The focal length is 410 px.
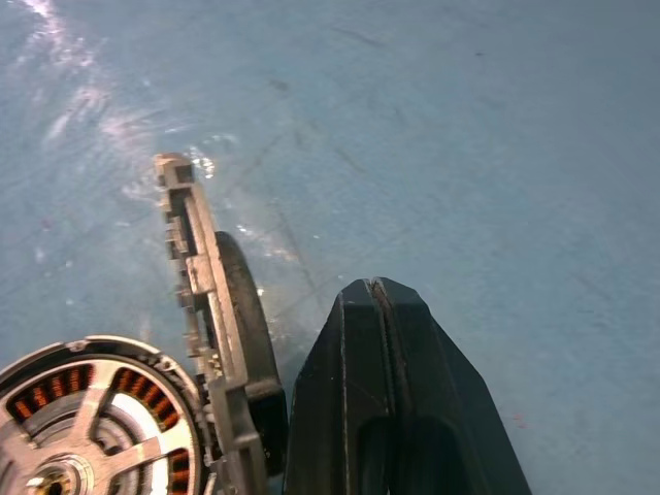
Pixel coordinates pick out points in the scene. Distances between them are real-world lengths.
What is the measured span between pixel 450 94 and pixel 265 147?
11.4 centimetres

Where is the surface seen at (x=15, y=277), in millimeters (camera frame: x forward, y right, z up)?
(193, -152, -14)

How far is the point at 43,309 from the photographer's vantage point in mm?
185

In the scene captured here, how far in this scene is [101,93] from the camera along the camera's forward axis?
25.1cm

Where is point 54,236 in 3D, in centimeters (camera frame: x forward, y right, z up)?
(20.4, -14.0, 0.7)

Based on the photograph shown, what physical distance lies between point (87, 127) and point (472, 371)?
0.257m

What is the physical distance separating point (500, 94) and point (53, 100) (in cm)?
27.5

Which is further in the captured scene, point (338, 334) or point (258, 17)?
point (258, 17)

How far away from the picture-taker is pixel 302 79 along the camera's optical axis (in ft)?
0.819

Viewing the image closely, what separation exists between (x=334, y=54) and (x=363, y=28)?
0.105ft

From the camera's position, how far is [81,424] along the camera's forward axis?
0.446 ft

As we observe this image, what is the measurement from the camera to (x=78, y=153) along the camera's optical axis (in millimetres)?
229

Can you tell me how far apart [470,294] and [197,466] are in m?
0.128

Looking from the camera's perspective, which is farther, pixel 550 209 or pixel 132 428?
pixel 550 209

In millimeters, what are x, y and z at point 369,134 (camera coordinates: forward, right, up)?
(227, 24, 64)

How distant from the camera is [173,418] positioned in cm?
13.7

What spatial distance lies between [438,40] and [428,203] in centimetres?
12.9

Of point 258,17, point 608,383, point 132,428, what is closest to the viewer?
point 132,428

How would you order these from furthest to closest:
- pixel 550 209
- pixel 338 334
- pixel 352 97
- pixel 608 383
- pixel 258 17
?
pixel 258 17 > pixel 352 97 > pixel 550 209 > pixel 608 383 > pixel 338 334

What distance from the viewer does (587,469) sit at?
0.483ft

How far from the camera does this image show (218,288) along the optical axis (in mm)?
93

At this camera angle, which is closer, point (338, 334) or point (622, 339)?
point (338, 334)

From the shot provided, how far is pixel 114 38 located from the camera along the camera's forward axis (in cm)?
27.4
